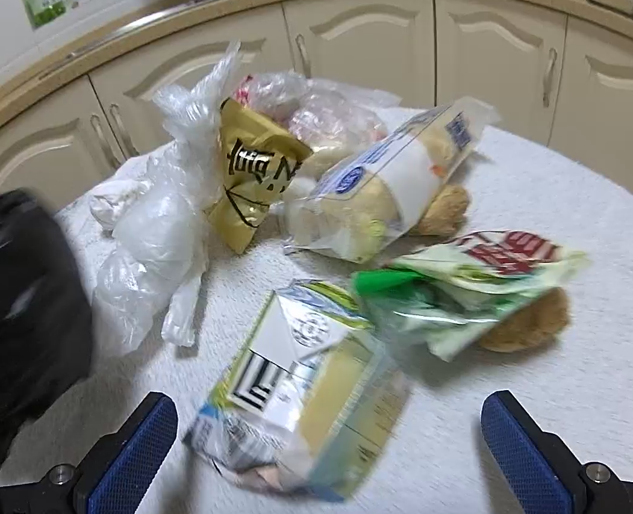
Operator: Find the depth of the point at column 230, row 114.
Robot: About 6.2in
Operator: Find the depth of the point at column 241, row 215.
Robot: About 7.0in
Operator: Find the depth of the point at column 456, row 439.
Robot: About 4.3in
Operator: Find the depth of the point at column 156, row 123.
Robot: About 27.7in
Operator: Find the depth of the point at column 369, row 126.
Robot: About 7.9in
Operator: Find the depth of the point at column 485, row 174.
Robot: About 8.1in
